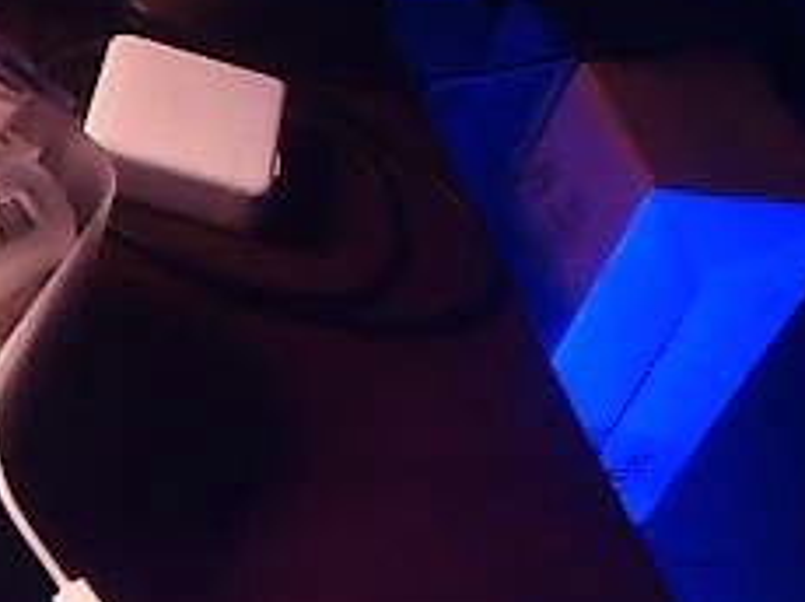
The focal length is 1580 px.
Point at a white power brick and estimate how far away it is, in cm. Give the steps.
Location: (187, 124)
Edge pixels: (94, 106), (278, 160)
Apparent size = √((278 − 94)² + (160 − 106)²) = 192 px
True size ≈ 7.7 cm
Depth = focal length × true size / apparent size = 1580 × 7.7 / 192 = 63.4 cm
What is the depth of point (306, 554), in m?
0.54
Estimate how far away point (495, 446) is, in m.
0.61
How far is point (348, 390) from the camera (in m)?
0.60
